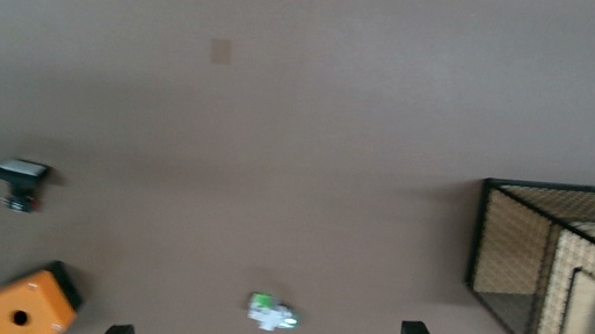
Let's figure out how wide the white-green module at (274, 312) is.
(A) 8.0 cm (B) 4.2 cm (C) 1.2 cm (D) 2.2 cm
(B) 4.2 cm
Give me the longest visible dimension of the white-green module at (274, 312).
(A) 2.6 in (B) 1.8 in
(A) 2.6 in
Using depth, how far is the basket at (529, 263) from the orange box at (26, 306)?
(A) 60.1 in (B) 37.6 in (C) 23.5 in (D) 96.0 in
(C) 23.5 in
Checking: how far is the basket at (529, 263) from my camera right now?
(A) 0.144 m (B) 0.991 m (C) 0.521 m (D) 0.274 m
(C) 0.521 m
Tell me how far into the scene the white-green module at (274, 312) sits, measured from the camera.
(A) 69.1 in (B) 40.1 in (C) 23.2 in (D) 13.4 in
(C) 23.2 in
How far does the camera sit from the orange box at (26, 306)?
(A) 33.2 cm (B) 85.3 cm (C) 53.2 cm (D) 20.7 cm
(C) 53.2 cm
